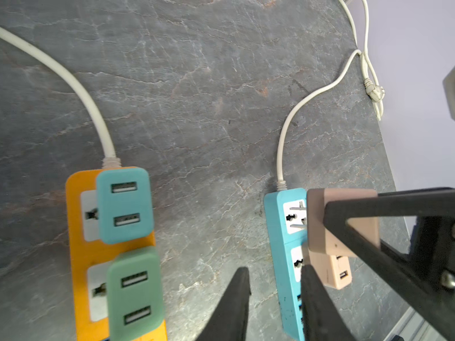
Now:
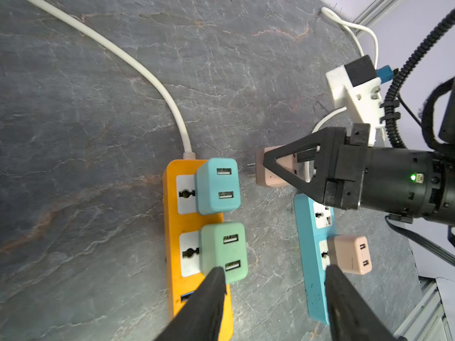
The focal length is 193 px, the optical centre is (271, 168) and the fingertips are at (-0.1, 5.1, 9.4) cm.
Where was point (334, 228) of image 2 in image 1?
[308, 232]
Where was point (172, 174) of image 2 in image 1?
[74, 190]
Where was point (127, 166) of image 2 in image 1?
[23, 183]
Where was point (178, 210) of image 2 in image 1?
[85, 236]
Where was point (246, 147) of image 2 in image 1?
[198, 144]
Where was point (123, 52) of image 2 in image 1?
[9, 34]
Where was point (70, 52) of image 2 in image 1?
out of view
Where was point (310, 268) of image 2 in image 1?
[282, 279]
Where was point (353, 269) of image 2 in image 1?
[328, 282]
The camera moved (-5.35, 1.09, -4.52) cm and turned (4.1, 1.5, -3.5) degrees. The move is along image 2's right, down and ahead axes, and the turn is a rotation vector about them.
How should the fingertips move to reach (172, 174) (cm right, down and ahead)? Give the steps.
In image 1: (74, 190)
Lens distortion: small
Corrected for the turn = (74, 190) rotated by (-4.1, -1.5, 3.5) degrees = (60, 192)
Shift in x = 60 − 172 = -112 px
Pixels from centre = 60 − 271 = -211 px
Depth = (focal length × move right − pixels from centre × move ahead) ÷ shift = (193 × (-5.35) − (-211) × (-4.52)) ÷ (-112) = (-1032.55 − 953.72) ÷ (-112) = -1986.27 ÷ (-112) = 17.7 cm
Right of the camera = (x − centre x) × depth ÷ focal length = (172 − 271) × 17.7 ÷ 193 = -9.1 cm
Down from the camera = (y − centre y) × depth ÷ focal length = (174 − 168) × 17.7 ÷ 193 = 0.6 cm
Offset = (right, down, depth) − fingertips = (-9.1, 0.6, 17.7) − (-0.1, 5.1, 9.4) = (-9.0, -4.5, 8.3) cm
Is that point where the fingertips would close? no
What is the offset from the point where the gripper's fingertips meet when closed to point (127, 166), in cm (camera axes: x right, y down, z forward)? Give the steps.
In image 1: (23, 183)
Lens distortion: small
Corrected for the turn = (23, 183) rotated by (-4.1, -1.5, 3.5) degrees = (7, 182)
Shift in x = 7 − 127 = -120 px
Pixels from centre = 7 − 271 = -264 px
Depth = (focal length × move right − pixels from centre × move ahead) ÷ shift = (193 × (-5.35) − (-264) × (-4.52)) ÷ (-120) = (-1032.55 − 1193.28) ÷ (-120) = -2225.83 ÷ (-120) = 18.5 cm
Right of the camera = (x − centre x) × depth ÷ focal length = (127 − 271) × 18.5 ÷ 193 = -13.8 cm
Down from the camera = (y − centre y) × depth ÷ focal length = (166 − 168) × 18.5 ÷ 193 = -0.2 cm
Offset = (right, down, depth) − fingertips = (-13.8, -0.2, 18.5) − (-0.1, 5.1, 9.4) = (-13.7, -5.3, 9.1) cm
Is that point where the fingertips would close? no
